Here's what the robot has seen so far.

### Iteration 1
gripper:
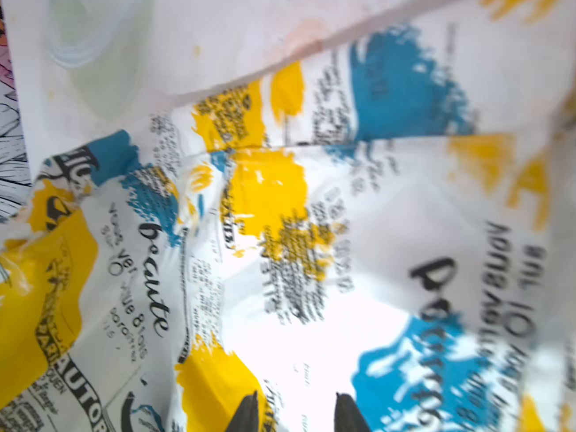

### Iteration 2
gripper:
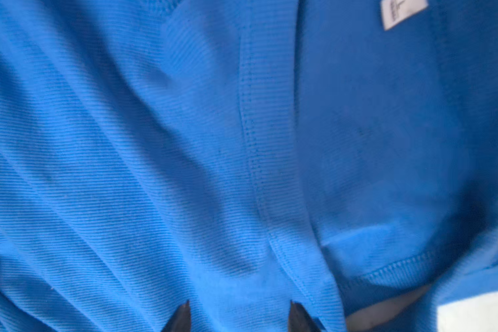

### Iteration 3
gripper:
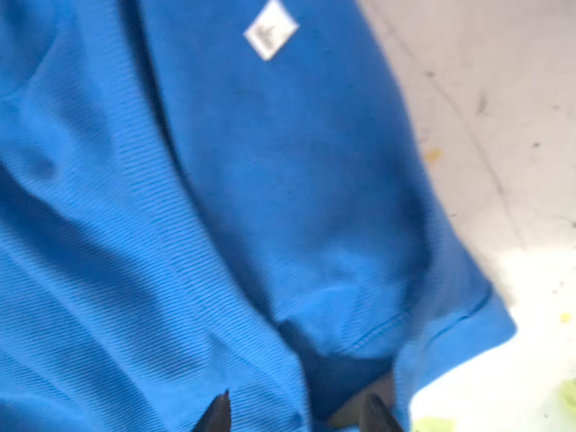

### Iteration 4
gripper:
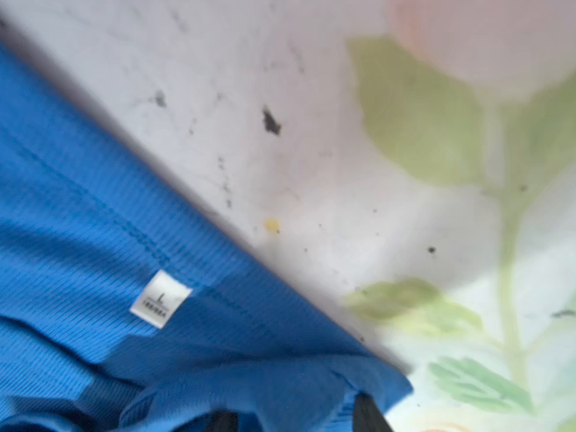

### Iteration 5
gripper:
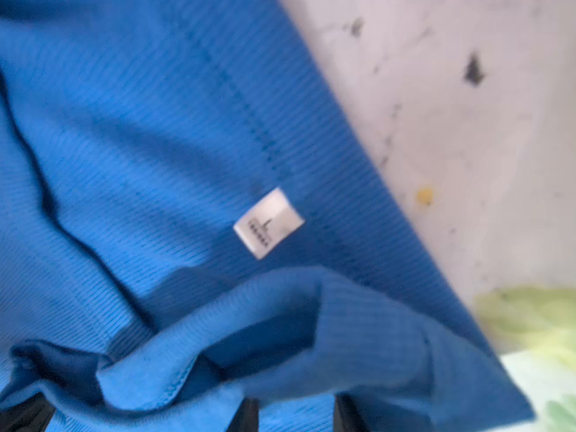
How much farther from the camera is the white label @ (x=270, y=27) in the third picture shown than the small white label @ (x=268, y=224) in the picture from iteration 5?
20 mm
